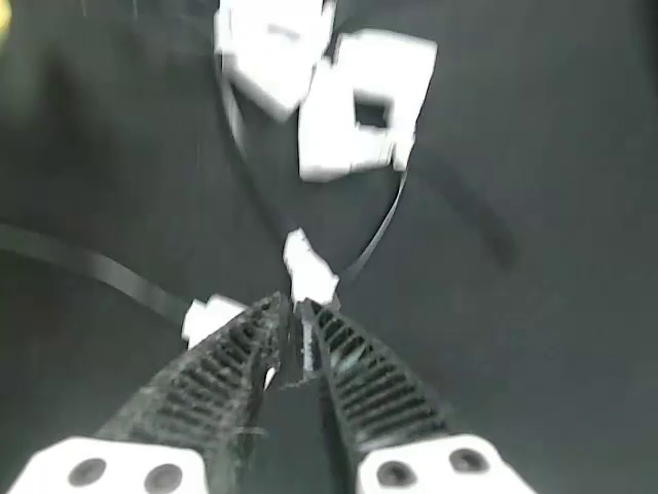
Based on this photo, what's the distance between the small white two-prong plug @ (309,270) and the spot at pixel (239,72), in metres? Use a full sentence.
The vector from the small white two-prong plug @ (309,270) to the spot at pixel (239,72) has a length of 0.128 m.

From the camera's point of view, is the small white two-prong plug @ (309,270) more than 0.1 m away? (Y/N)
Y

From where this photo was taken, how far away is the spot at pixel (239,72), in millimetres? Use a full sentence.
The distance between the lens and the spot at pixel (239,72) is 281 mm.

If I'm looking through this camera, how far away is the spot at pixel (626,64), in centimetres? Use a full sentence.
From the viewpoint of this photo, the spot at pixel (626,64) is 36.6 cm away.

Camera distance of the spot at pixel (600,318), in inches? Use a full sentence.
In camera coordinates, the spot at pixel (600,318) has a depth of 14.2 in.

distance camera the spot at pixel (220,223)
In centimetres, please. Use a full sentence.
The distance between the lens and the spot at pixel (220,223) is 28.0 cm.

